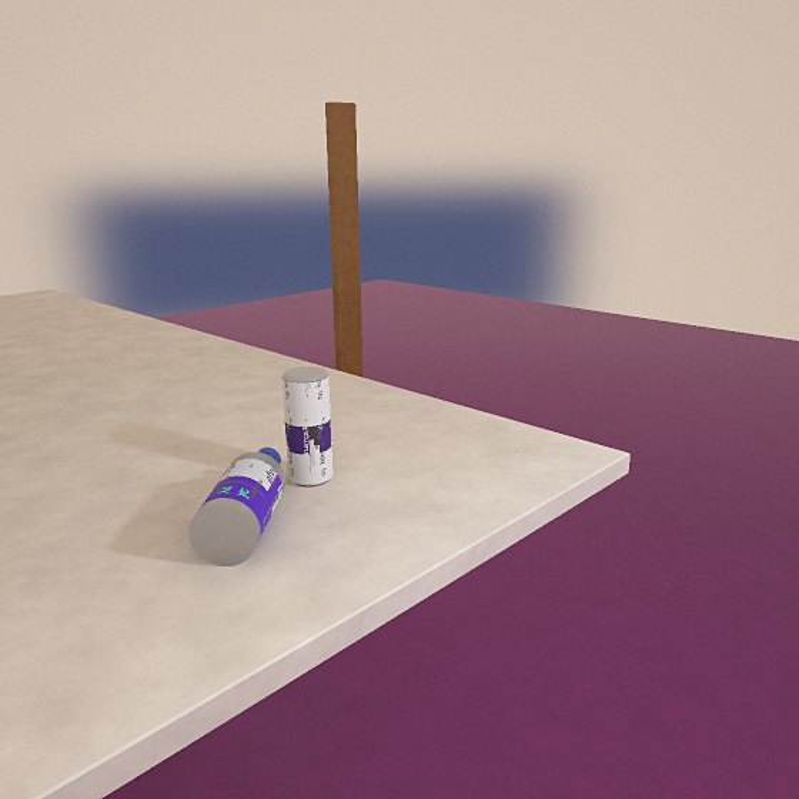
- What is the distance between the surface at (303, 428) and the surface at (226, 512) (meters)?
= 0.178
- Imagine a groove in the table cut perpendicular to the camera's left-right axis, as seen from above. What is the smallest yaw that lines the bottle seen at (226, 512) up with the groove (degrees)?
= 4
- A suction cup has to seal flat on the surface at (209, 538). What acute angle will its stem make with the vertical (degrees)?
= 90
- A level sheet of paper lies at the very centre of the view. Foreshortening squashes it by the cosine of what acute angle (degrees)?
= 72
